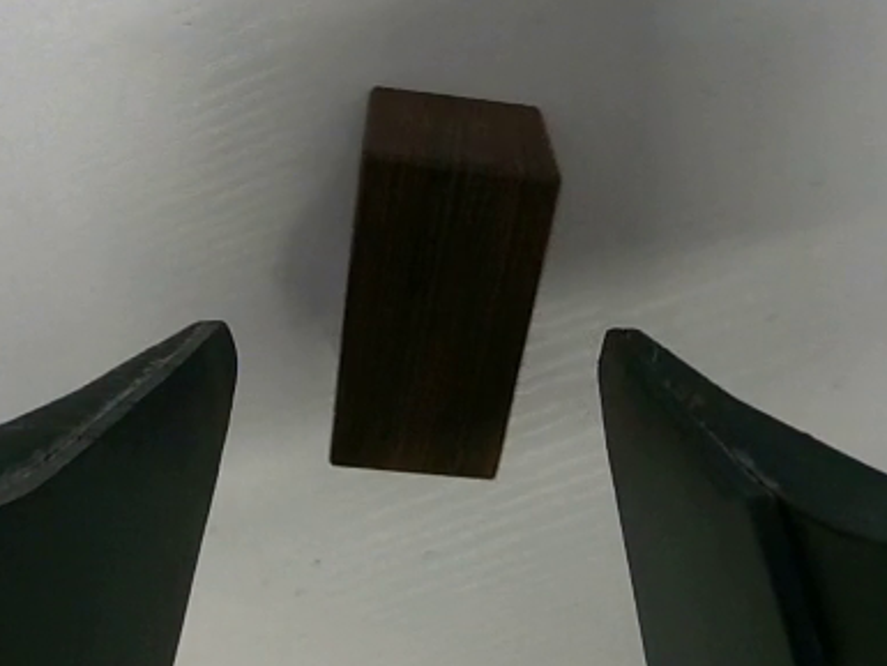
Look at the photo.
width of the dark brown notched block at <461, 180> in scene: 2.8 cm
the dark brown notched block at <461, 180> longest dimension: 6.3 cm
